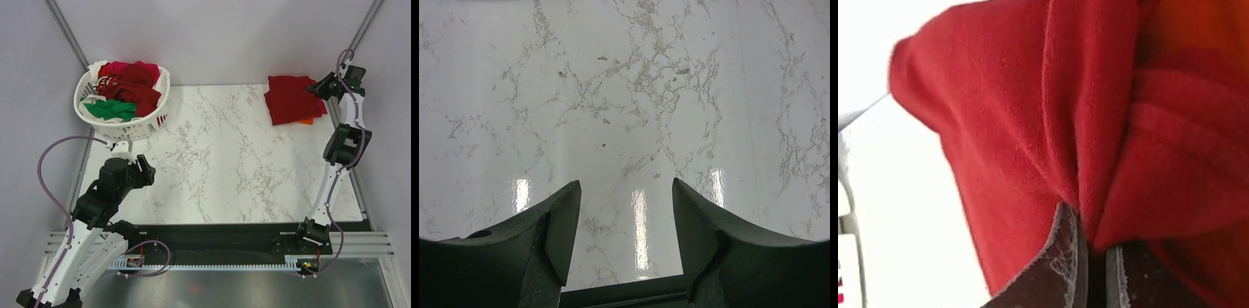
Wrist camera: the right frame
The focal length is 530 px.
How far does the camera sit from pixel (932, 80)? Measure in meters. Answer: 0.175
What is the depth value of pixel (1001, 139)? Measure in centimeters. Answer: 15.1
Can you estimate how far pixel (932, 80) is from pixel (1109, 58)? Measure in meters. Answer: 0.076
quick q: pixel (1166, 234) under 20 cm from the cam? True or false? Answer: true
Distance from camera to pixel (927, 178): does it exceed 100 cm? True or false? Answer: false
